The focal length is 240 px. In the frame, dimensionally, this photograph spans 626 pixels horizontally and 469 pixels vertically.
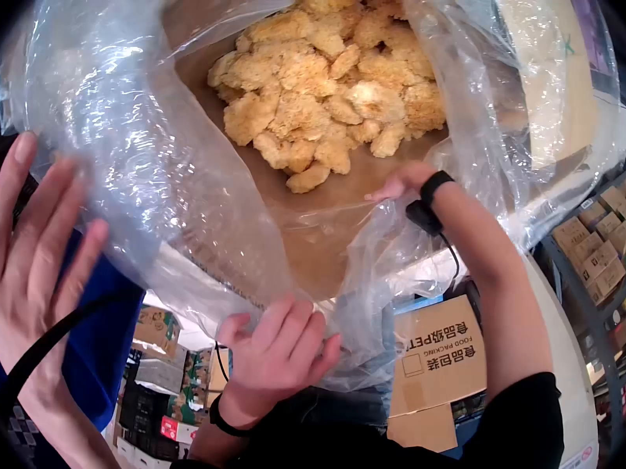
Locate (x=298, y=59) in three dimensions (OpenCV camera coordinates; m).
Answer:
(-0.034, -0.392, 0.430)

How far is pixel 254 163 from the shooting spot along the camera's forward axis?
675 mm

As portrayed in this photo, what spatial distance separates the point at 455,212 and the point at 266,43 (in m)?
0.50

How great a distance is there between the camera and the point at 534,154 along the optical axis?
0.762 feet

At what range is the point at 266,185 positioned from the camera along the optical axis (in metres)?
0.69

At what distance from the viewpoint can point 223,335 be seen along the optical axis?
6.85 inches

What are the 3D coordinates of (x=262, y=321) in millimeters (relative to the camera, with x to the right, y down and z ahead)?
(-40, 68, 177)

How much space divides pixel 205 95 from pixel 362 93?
42.8cm

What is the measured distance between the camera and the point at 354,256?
0.39 meters

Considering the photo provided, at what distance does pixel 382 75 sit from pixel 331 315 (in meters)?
0.51

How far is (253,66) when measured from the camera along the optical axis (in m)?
0.43

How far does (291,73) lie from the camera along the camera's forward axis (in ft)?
1.50

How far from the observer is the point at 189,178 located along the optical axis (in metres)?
0.13

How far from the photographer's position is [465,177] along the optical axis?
0.32 metres

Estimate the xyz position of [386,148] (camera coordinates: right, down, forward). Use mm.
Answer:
(188, -222, 571)
